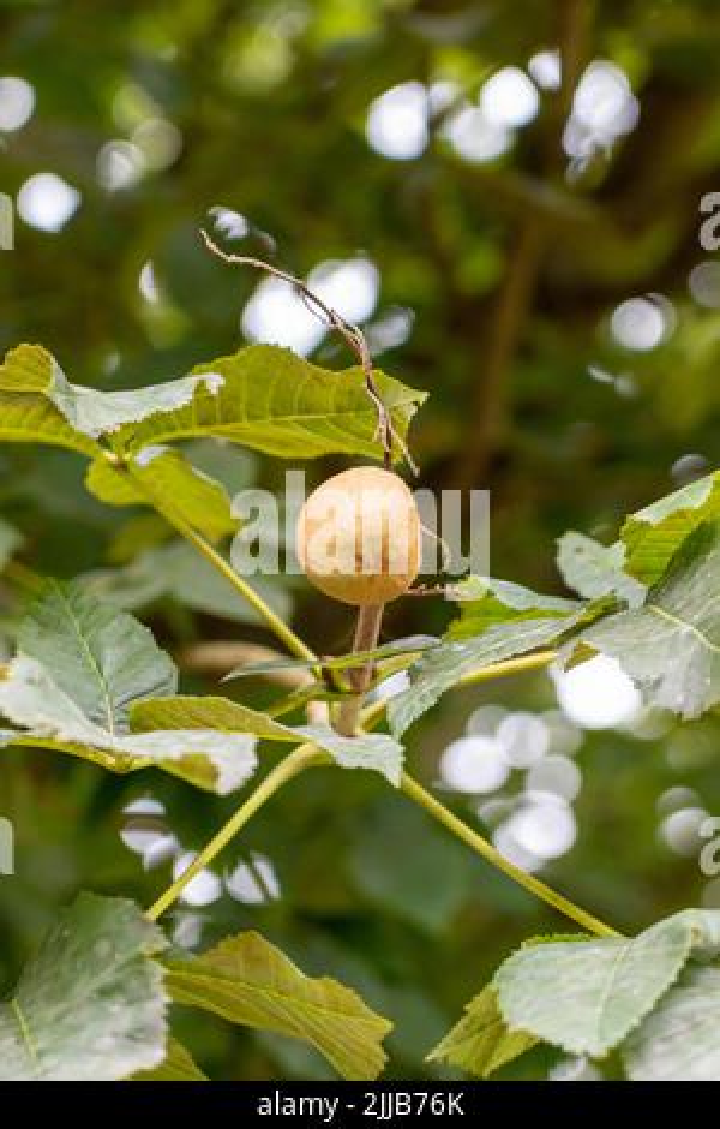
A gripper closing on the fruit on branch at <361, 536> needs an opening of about three centimetres.
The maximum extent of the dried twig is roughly nine centimetres.
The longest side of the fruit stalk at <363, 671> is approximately four centimetres.
